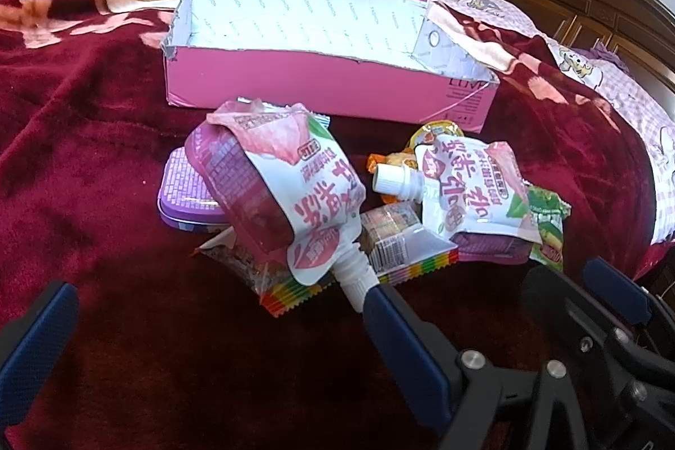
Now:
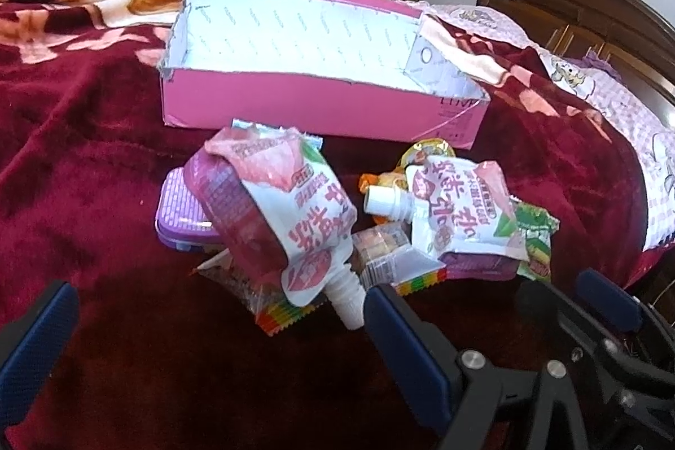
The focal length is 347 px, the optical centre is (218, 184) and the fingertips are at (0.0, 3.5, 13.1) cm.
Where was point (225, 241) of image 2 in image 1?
[229, 218]
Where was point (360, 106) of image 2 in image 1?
[367, 86]
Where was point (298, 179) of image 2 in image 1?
[304, 152]
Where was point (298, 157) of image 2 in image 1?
[304, 132]
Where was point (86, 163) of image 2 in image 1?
[87, 143]
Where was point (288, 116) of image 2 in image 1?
[294, 95]
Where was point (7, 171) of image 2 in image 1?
[7, 153]
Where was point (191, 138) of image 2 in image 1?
[195, 118]
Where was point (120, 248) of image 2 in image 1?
[121, 228]
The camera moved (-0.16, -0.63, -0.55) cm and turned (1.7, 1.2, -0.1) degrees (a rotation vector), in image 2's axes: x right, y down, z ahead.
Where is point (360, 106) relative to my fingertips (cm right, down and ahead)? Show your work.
In image 1: (367, 86)
Lens distortion: too large to triangulate
Depth by eye ≈ 23.4 cm
Right of the camera ≈ 10.4 cm
Down from the camera ≈ -5.7 cm
From the fingertips = (right, down, depth) - fingertips = (10.4, -5.7, 23.4) - (0.0, 3.5, 13.1) = (10.4, -9.2, 10.3) cm
Between the fingers? no
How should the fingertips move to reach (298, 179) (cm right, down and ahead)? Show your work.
In image 1: (304, 152)
Lens distortion: small
Corrected for the turn = (304, 152) rotated by (-1.7, -1.2, 0.1) degrees = (296, 163)
Parallax in y = 163 - 179 = -16 px
Pixels from centre = 163 - 184 = -21 px
Depth = (focal length * move down - pixels from centre * move ahead) / parallax = (347 * (-0.63) - (-21) * (-0.55)) / (-16) = (-218.61 - 11.55) / (-16) = -230.16 / (-16) = 14.4 cm
Right of the camera = (x - centre x) * depth / focal length = (298 - 218) * 14.4 / 347 = 3.3 cm
Down from the camera = (y - centre y) * depth / focal length = (179 - 184) * 14.4 / 347 = -0.2 cm
From the fingertips = (right, down, depth) - fingertips = (3.3, -0.2, 14.4) - (0.0, 3.5, 13.1) = (3.3, -3.7, 1.3) cm
Between the fingers? no
